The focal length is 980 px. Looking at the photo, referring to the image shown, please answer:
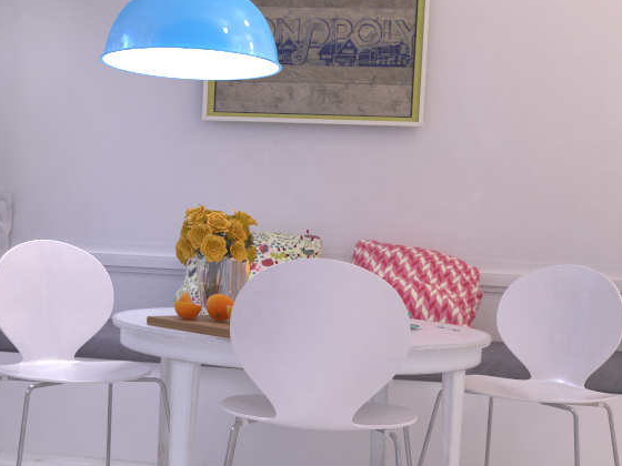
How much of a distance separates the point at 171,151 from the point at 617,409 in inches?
85.8

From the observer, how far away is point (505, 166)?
14.3 feet

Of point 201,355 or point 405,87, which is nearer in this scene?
point 201,355

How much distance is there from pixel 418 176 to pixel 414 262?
48cm

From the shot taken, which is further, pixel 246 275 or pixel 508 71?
pixel 508 71

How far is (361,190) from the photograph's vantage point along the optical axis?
441 cm

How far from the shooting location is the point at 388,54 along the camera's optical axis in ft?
14.3

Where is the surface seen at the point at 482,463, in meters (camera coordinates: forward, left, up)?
(3.63, -0.62, -0.84)

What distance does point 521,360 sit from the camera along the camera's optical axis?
3402 millimetres

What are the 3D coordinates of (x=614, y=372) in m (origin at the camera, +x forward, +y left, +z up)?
(3.60, -1.08, -0.50)

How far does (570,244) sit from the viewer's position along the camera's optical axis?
4348 millimetres

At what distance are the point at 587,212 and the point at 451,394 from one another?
192 cm

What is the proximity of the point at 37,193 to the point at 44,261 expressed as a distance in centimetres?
142

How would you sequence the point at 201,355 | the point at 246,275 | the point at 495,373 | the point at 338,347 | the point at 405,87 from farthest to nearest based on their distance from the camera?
the point at 405,87, the point at 495,373, the point at 246,275, the point at 201,355, the point at 338,347

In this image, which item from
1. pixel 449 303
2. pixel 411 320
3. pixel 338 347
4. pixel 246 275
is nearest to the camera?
pixel 338 347

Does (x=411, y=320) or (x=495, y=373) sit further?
(x=495, y=373)

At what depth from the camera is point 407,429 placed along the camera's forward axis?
8.91 ft

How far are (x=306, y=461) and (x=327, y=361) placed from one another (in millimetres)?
1446

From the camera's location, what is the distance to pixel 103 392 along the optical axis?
3731mm

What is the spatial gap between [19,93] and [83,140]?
38cm

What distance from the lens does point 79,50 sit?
14.8 feet

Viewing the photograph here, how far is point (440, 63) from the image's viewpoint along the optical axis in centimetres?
440

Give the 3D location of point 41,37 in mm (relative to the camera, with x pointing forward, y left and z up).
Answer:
(4524, 1250, 911)
